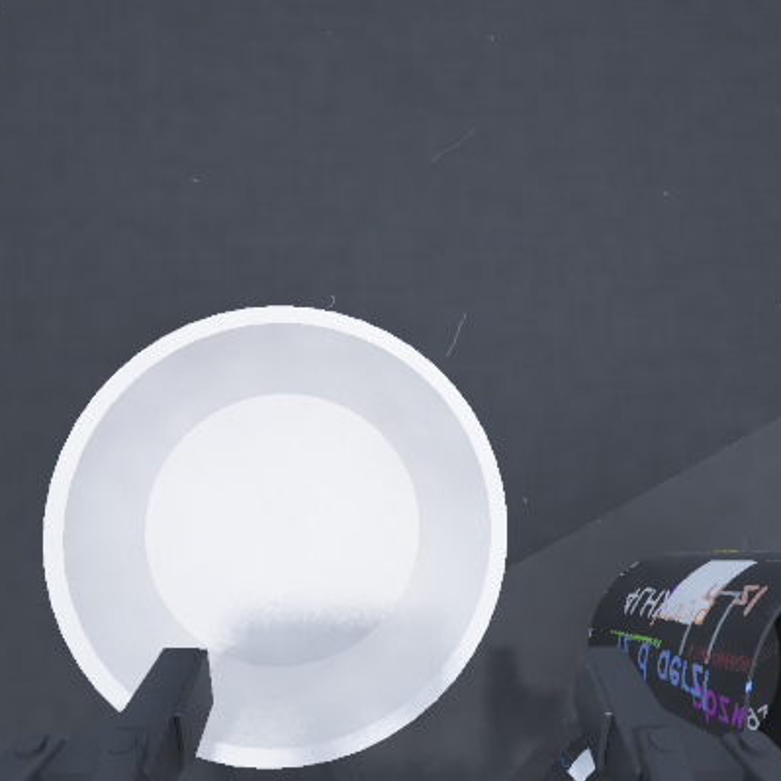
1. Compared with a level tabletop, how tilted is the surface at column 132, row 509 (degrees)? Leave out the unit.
74
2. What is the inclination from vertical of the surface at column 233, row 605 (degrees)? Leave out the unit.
90
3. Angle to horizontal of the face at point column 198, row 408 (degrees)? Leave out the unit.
74
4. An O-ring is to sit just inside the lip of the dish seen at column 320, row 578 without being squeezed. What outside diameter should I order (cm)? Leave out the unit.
11.1
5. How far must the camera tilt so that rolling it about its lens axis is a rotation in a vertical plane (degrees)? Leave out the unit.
76
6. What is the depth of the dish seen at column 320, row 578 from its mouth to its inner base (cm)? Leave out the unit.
4.5
